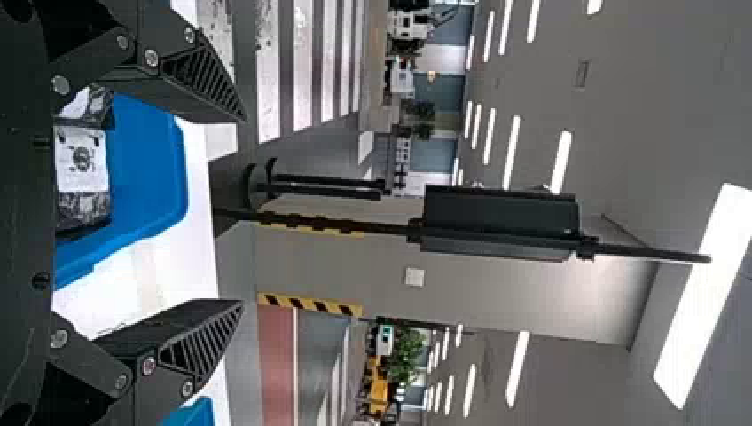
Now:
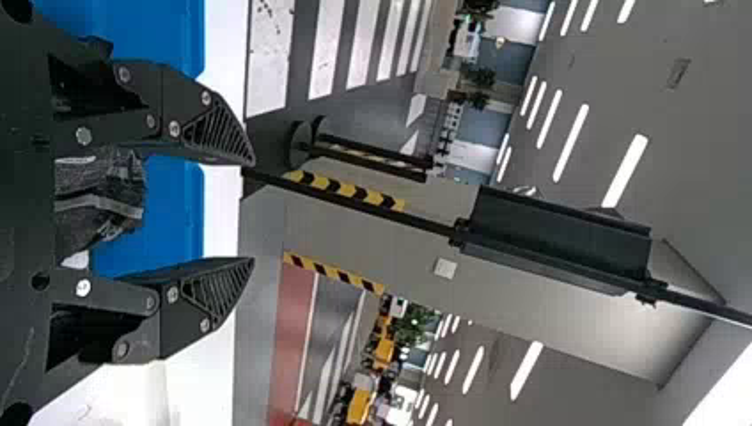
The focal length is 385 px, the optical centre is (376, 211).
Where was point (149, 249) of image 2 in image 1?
[146, 193]
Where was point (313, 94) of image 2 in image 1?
[262, 138]
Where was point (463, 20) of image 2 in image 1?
[394, 60]
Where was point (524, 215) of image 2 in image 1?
[467, 203]
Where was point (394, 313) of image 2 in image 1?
[382, 352]
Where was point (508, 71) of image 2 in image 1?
[445, 101]
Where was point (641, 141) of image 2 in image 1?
[567, 136]
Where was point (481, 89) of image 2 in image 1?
[424, 121]
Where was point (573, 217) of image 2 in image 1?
[509, 197]
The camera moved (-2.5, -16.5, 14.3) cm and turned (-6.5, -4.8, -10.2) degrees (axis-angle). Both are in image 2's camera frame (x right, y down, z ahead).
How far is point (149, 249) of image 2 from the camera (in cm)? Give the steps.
Match in image 1: (146, 193)
Lens distortion: small
With the camera's turn undone = (146, 193) rotated by (6.5, 4.8, 10.2) degrees = (194, 114)
Shift in y = 114 - 249 = -135 px
Pixels from centre = 114 - 211 = -97 px
Depth = (focal length * move down - pixels from centre * move ahead) / shift = (385 * (-16.5) - (-97) * 14.3) / (-135) = (-6352.5 - (-1387.1)) / (-135) = -4965.4 / (-135) = 36.8 cm
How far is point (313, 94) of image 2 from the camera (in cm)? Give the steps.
Match in image 1: (262, 138)
Lens distortion: small
With the camera's turn undone = (262, 138) rotated by (6.5, 4.8, 10.2) degrees = (312, 77)
Shift in y = 77 - 94 = -17 px
Pixels from centre = 77 - 211 = -134 px
Depth = (focal length * move down - pixels from centre * move ahead) / shift = (385 * (-16.5) - (-134) * 14.3) / (-17) = (-6352.5 - (-1916.2)) / (-17) = -4436.3 / (-17) = 261.0 cm
